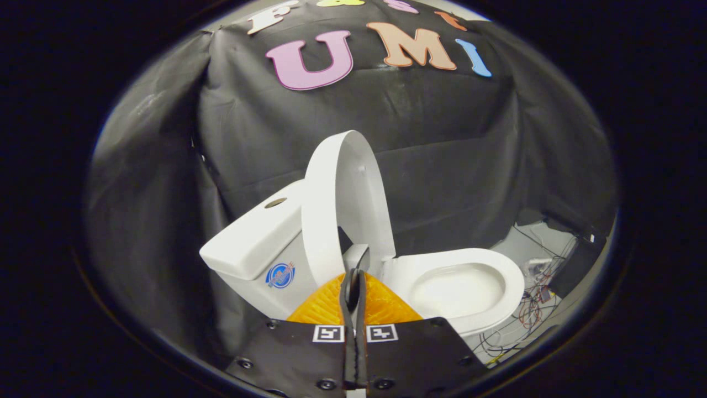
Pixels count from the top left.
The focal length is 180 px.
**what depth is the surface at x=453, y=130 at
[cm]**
59.1cm

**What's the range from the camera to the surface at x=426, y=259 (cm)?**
47.5cm

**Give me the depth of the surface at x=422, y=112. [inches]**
21.4in

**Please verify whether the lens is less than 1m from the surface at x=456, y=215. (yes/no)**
Yes

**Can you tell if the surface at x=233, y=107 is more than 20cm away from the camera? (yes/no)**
Yes

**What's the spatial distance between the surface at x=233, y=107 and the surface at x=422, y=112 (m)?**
0.682m

